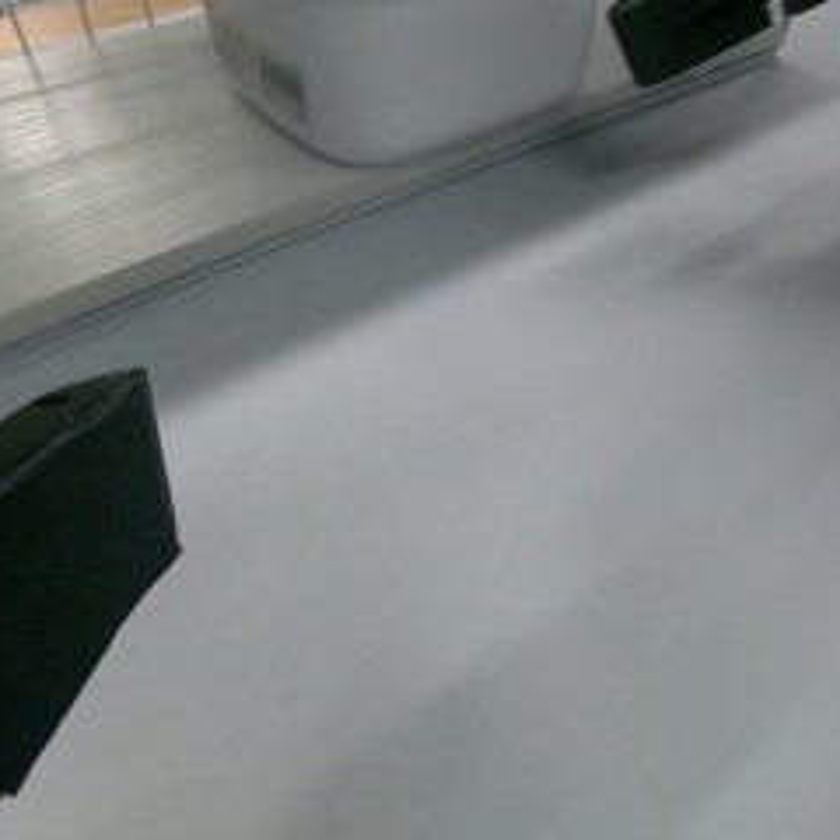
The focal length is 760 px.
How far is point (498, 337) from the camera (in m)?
0.222
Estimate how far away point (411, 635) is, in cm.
15.9
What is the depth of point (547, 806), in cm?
13.8
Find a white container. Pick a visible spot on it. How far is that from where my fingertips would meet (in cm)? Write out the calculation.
Where the fingertips would meet: pixel (547, 433), depth ≈ 11.2 cm
White container: pixel (383, 78), depth ≈ 23.6 cm
Forward = object depth − fingertip depth = 23.6 − 11.2 = 12.4 cm
Right of the fingertips ≈ -4.0 cm
Down from the fingertips ≈ -10.8 cm
Total distance = √(forward² + right² + down²) = √(12.4² + (-4.0)² + (-10.8)²) = 16.9 cm
